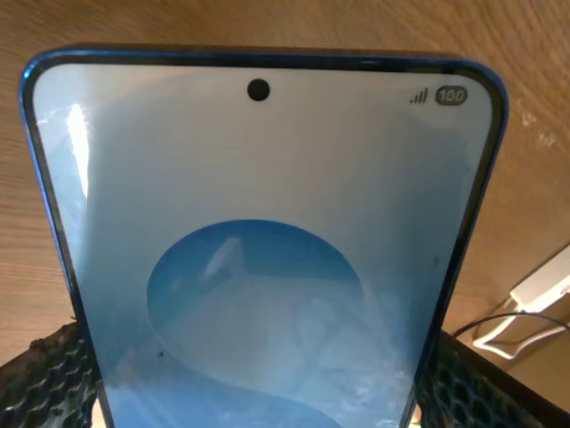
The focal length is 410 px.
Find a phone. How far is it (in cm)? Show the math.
Location: (265, 178)
Edges: (55, 236), (466, 242)
Size in the image = √((466 − 55)² + (242 − 236)²) = 411 px
Actual size ≈ 7.2 cm
Depth = focal length × actual size ÷ size in the image = 410 × 7.2 ÷ 411 = 7.2 cm
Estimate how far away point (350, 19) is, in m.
0.165
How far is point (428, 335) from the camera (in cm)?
8.1
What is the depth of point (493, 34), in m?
0.198
